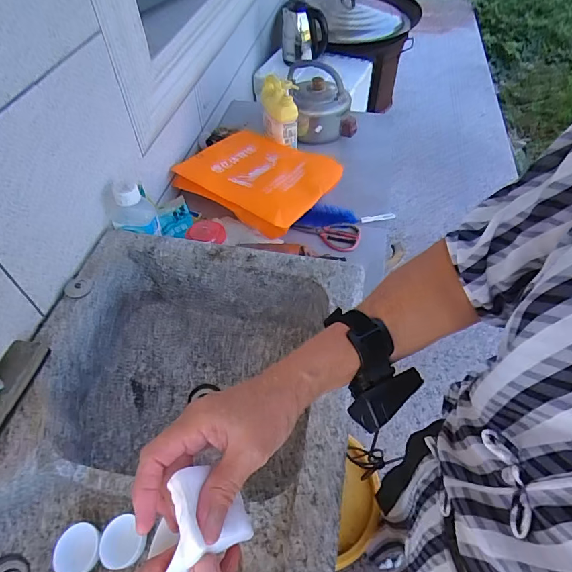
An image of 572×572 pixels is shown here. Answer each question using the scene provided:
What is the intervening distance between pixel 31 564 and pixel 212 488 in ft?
1.591

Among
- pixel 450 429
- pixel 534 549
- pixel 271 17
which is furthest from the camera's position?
pixel 271 17

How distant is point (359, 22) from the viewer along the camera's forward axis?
1.685 m

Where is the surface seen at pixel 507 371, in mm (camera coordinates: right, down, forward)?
(141, 54, 255)

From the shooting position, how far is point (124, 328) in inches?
35.30

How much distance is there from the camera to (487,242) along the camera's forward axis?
323 millimetres

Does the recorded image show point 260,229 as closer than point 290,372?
No

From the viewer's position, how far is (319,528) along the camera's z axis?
50.1cm

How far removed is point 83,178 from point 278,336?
0.502m

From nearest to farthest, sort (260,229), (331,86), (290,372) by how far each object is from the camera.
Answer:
(290,372) < (260,229) < (331,86)

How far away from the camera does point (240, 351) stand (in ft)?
2.898

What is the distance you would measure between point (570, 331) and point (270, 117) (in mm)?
1093

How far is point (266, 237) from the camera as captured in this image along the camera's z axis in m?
1.006

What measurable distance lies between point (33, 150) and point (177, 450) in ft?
1.914

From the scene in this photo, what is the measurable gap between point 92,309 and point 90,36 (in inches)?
19.62

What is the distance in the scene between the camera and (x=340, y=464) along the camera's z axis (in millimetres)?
553

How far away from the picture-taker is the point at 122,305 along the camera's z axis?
2.879ft

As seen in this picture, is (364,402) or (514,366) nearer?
(514,366)

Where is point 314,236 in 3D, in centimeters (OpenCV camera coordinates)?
(7.3, -12.6, 102.4)

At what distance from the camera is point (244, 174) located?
3.547ft

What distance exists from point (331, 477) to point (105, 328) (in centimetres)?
55.1

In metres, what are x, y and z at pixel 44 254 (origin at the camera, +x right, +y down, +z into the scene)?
(-0.412, -0.054, 0.684)

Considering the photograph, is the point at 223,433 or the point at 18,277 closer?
the point at 223,433
